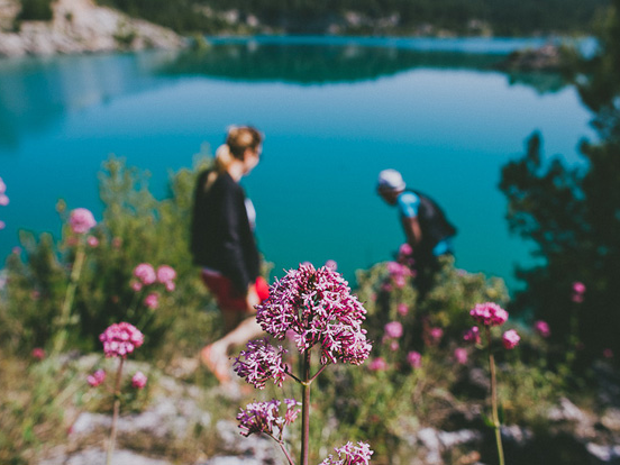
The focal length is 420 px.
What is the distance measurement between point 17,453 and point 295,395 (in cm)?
160

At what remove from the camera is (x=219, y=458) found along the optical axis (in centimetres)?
260

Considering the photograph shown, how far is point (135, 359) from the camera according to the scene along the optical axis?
12.4ft

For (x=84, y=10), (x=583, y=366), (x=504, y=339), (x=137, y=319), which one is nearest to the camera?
(x=504, y=339)

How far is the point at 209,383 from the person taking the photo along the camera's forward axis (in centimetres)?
349

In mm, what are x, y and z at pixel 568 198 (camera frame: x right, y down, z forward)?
(2593, -343, 4171)

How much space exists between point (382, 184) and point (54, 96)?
2267 cm

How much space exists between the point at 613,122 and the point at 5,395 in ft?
18.5

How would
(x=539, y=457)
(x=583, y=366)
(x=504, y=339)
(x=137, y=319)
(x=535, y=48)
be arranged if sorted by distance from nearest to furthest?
(x=504, y=339), (x=539, y=457), (x=137, y=319), (x=583, y=366), (x=535, y=48)

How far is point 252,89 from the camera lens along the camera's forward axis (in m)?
24.9

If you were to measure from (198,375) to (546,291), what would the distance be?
11.8ft

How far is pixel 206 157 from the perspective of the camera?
6347 mm

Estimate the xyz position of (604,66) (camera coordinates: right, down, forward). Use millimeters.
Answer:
(2777, -1560, 3919)

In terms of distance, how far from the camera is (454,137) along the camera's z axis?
15.2m

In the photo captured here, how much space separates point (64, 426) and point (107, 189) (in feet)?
9.92

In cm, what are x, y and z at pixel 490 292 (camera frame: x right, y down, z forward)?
(126, 42, 290)

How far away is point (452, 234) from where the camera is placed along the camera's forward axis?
3983mm

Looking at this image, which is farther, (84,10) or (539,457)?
(84,10)

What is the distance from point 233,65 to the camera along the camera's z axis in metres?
38.5

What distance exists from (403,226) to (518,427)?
71.1 inches

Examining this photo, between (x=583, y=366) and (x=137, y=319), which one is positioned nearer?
(x=137, y=319)

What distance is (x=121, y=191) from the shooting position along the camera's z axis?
4.95 metres

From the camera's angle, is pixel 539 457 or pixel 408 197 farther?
pixel 408 197
